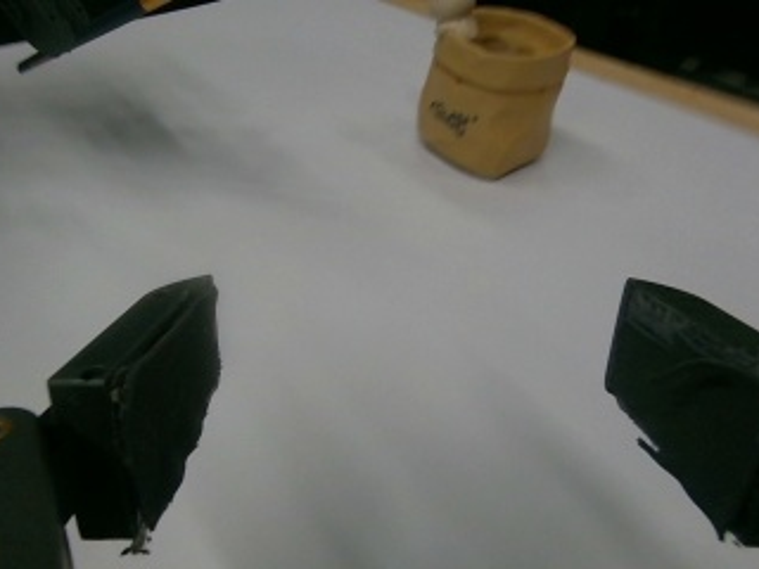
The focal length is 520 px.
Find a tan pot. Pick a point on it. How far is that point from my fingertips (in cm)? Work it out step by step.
Where the fingertips would meet: pixel (402, 323), depth ≈ 11.2 cm
Tan pot: pixel (494, 91), depth ≈ 28.1 cm
Forward = object depth - fingertip depth = 28.1 - 11.2 = 16.9 cm
Right of the fingertips ≈ 6.4 cm
Down from the fingertips ≈ -11.5 cm
Distance = √(forward² + right² + down²) = √(16.9² + 6.4² + (-11.5)²) = 21.4 cm
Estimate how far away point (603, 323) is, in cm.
23.7
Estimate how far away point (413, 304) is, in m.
0.247
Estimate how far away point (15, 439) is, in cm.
6.1
